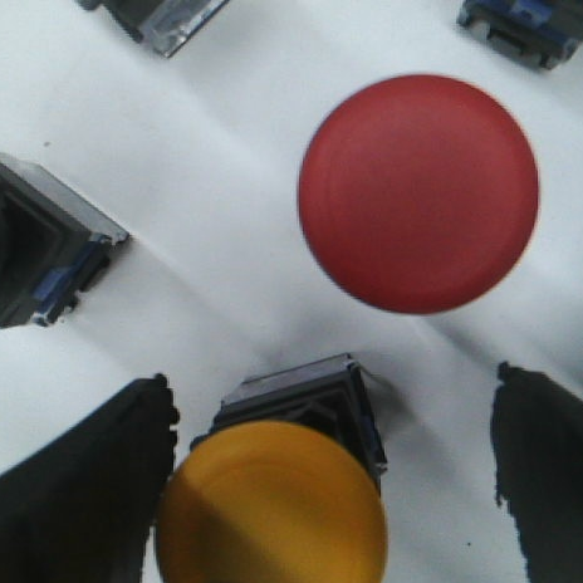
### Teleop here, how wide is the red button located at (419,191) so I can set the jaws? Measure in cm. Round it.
The red button located at (419,191): about 4 centimeters.

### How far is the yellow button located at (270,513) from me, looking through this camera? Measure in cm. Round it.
10 centimeters or so.

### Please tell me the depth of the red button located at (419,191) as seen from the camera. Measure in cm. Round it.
It's about 10 centimeters away.

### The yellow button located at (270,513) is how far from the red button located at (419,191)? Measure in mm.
Best guess: 56 millimeters.

